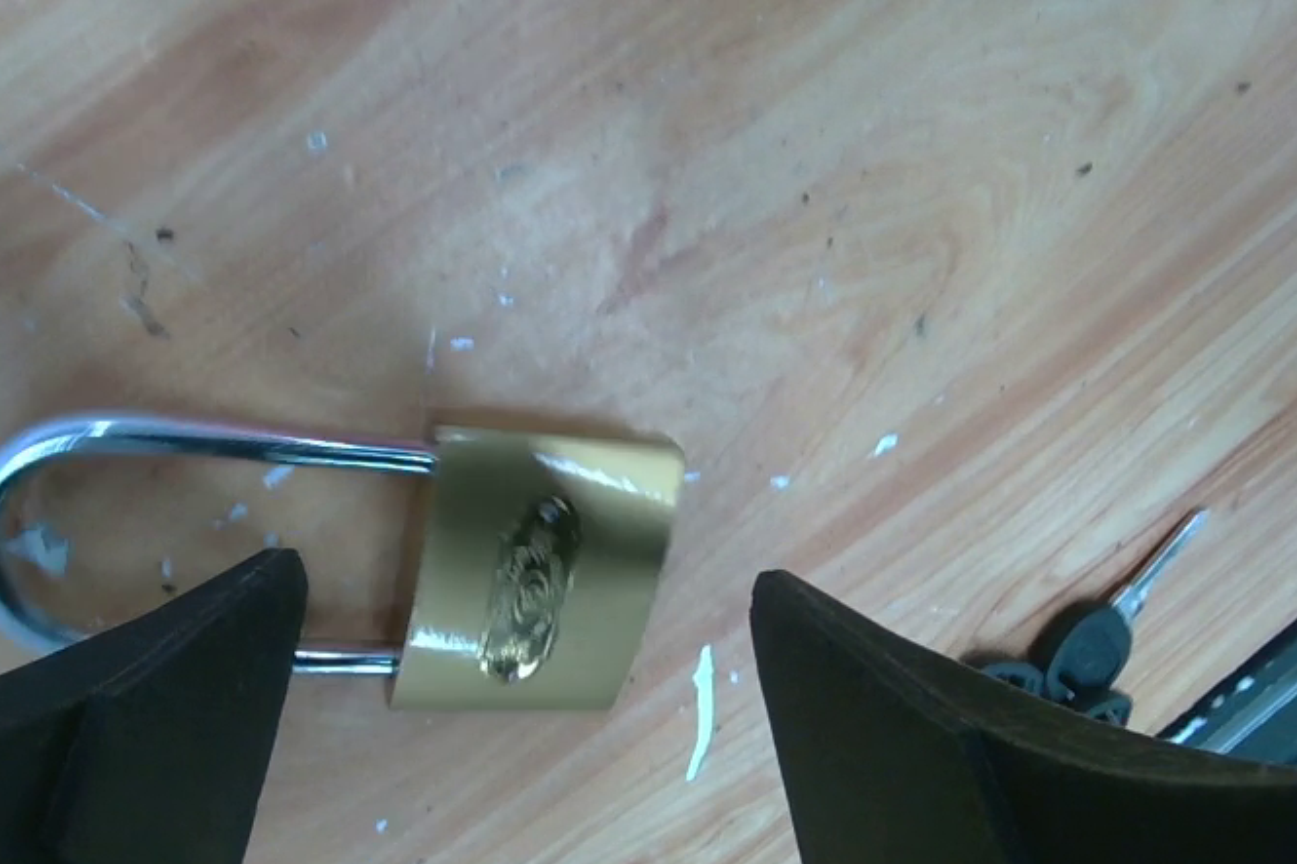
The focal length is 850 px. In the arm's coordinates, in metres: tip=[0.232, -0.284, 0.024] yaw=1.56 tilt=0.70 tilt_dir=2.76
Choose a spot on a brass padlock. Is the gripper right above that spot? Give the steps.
Brass padlock: at (550, 515)
Spot straight below the gripper: (516, 572)
Offset right in the picture ~ 0.006 m
Offset up in the picture ~ 0.010 m
Picture right, in the arm's axes = (cos(yaw), sin(yaw)) = (cos(1.56), sin(1.56)) = (0.011, 1.000)
Picture up, in the arm's axes = (-sin(yaw), cos(yaw)) = (-1.000, 0.011)
Move = offset right * picture right + offset up * picture up = 0.006 * (0.011, 1.000) + 0.010 * (-1.000, 0.011) = (-0.010, 0.006) m
Goal = tip + move = (0.232, -0.284) + (-0.010, 0.006) = (0.222, -0.278) m
Length of the move = sqrt((-0.010)**2 + 0.006**2) = 0.012 m
Lined up (within 0.02 m)? 0.012 < 0.02, so yes
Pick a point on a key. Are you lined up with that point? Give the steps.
Key: at (1083, 648)
Spot straight below the gripper: (516, 572)
Offset right in the picture ~ 0.151 m
Offset up in the picture ~ -0.035 m
Picture right, in the arm's axes = (cos(yaw), sin(yaw)) = (cos(1.56), sin(1.56)) = (0.011, 1.000)
Picture up, in the arm's axes = (-sin(yaw), cos(yaw)) = (-1.000, 0.011)
Move = offset right * picture right + offset up * picture up = 0.151 * (0.011, 1.000) + (-0.035) * (-1.000, 0.011) = (0.037, 0.151) m
Goal = tip + move = (0.232, -0.284) + (0.037, 0.151) = (0.269, -0.133) m
Length of the move = sqrt(0.037**2 + 0.151**2) = 0.155 m
Lined up (within 0.02 m)? 0.155 >= 0.02, so no
